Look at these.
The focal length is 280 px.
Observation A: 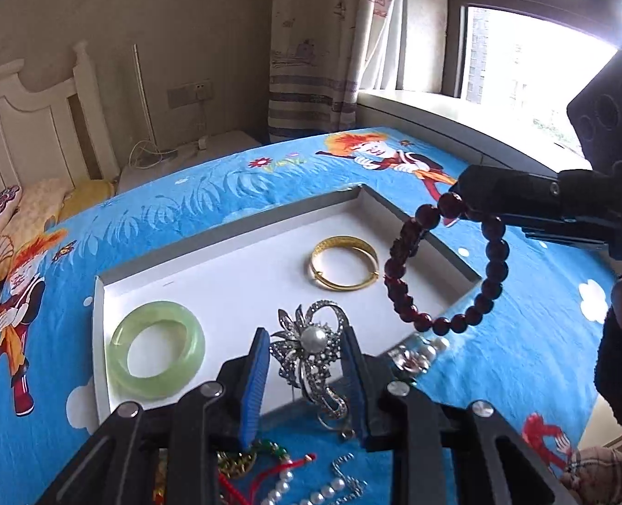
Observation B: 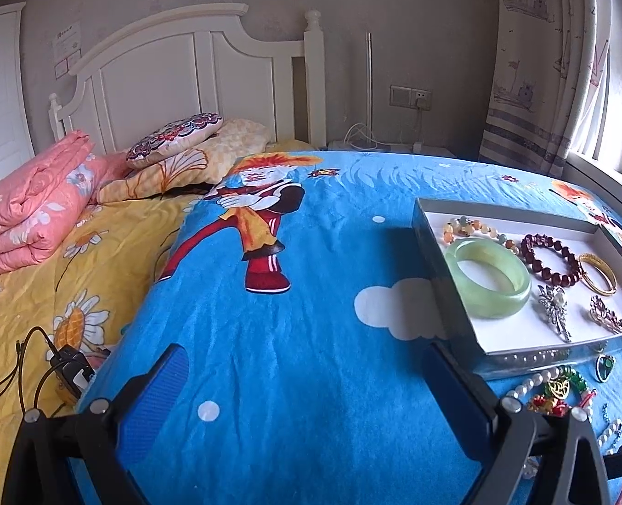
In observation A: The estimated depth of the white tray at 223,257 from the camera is 25.8 cm.
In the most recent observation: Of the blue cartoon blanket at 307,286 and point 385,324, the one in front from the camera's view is point 385,324.
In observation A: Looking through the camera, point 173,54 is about 76.0 cm away.
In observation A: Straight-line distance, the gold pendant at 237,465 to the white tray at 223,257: 18.3 cm.
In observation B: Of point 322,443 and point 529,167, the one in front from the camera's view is point 322,443.
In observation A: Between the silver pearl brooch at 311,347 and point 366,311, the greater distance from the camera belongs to point 366,311.
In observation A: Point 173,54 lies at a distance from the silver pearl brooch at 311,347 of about 111.7 cm.
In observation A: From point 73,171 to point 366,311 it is 114.8 cm.
